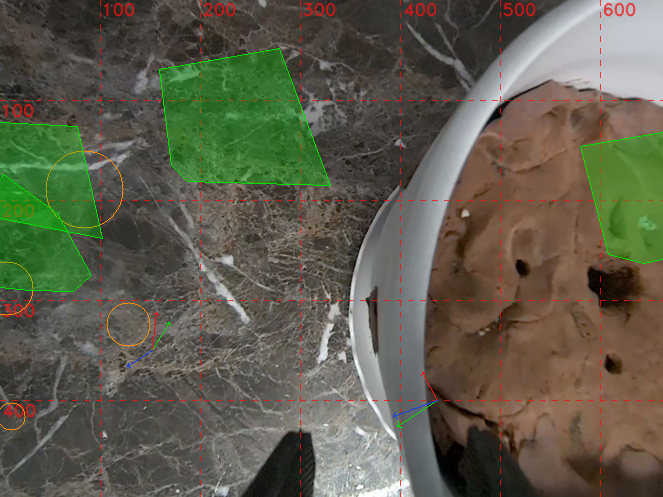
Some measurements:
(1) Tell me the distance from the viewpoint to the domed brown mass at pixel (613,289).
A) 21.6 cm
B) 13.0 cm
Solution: B
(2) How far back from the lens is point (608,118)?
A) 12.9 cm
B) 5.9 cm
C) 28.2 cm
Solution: A
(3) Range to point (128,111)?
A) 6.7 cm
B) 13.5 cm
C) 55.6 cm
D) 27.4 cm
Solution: D
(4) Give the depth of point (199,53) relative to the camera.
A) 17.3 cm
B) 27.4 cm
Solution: B
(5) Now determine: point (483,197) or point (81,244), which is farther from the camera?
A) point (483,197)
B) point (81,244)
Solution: B
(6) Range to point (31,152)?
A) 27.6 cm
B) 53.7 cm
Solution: A
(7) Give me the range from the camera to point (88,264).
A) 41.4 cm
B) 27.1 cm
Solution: B
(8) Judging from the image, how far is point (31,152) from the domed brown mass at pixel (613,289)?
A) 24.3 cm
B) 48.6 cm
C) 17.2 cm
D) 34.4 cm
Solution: D
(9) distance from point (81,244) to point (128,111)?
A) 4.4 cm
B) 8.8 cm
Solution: B
